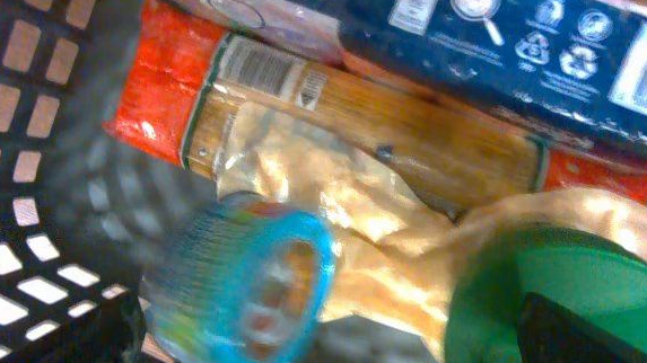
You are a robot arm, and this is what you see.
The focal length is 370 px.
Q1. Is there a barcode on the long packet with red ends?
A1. Yes, there is.

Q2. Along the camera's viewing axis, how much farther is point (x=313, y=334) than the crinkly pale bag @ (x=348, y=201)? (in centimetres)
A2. roughly 4.5cm

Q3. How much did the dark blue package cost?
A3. Can't tell from the photo.

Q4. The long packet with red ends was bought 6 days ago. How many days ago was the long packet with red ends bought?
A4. It was bought 6 days ago.

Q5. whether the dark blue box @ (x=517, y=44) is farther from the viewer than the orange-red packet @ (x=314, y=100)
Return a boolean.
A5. false

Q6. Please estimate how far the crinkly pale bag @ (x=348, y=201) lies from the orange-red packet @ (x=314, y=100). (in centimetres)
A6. roughly 5.6cm

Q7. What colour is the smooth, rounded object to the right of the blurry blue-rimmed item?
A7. Green

